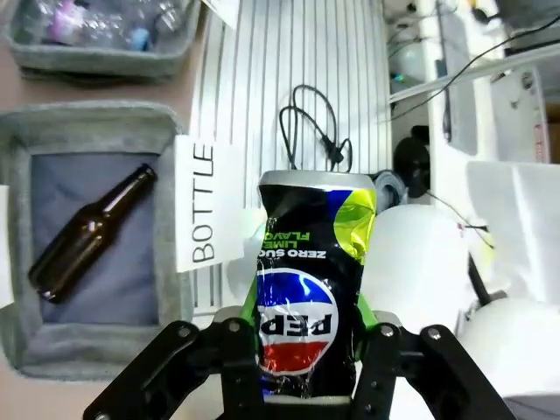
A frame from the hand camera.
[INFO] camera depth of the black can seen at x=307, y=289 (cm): 12
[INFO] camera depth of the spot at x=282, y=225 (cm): 12
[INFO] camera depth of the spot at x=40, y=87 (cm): 29
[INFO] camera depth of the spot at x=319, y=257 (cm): 12
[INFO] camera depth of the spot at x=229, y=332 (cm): 10
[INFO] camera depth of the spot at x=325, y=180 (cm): 12
